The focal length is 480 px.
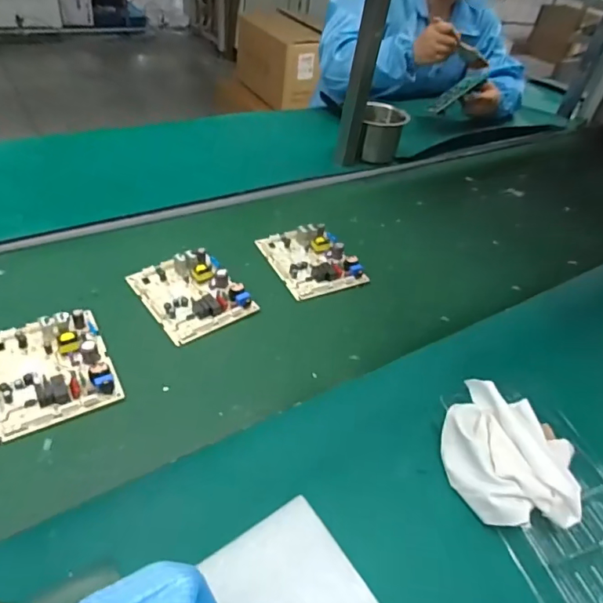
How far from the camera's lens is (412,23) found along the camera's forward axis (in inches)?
49.37

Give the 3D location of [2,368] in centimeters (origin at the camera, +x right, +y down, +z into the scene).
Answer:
(-32.0, 7.2, 50.4)

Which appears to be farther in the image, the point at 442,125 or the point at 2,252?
the point at 442,125

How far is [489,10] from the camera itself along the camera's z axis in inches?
51.25

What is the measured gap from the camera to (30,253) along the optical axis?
2.100 feet

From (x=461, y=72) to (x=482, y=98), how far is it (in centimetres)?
20.3

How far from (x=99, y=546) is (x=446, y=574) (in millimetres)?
297

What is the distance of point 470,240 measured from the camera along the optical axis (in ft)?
2.707

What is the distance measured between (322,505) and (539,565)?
18.6cm

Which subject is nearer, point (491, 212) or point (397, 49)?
point (491, 212)

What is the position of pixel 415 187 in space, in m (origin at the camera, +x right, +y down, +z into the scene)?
(0.230, -0.232, 0.964)

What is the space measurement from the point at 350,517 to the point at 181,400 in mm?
205

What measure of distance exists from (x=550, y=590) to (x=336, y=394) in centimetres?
23.8

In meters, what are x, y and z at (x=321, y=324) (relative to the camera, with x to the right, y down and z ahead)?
(0.026, 0.029, 0.623)

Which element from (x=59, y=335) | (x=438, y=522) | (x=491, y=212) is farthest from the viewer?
(x=491, y=212)

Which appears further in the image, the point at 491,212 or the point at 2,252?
the point at 491,212

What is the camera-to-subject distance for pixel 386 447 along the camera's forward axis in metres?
0.474

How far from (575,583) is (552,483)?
0.077m

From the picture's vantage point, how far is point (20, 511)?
40.1 cm

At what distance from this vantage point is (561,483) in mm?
436

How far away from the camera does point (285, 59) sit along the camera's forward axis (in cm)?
212.7

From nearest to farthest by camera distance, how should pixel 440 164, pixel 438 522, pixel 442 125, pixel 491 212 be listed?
pixel 438 522 < pixel 491 212 < pixel 440 164 < pixel 442 125

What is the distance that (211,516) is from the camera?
0.418m
